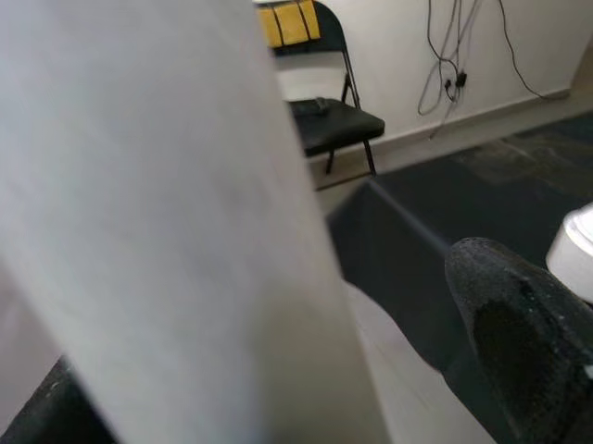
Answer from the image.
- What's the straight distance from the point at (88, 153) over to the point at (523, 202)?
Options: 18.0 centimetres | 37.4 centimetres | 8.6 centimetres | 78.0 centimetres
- 37.4 centimetres
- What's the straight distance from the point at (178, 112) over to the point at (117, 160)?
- 1.3 centimetres
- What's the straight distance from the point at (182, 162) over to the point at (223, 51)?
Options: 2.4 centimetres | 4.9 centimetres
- 2.4 centimetres
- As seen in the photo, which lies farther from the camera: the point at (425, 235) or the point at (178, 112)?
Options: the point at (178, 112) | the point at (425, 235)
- the point at (425, 235)
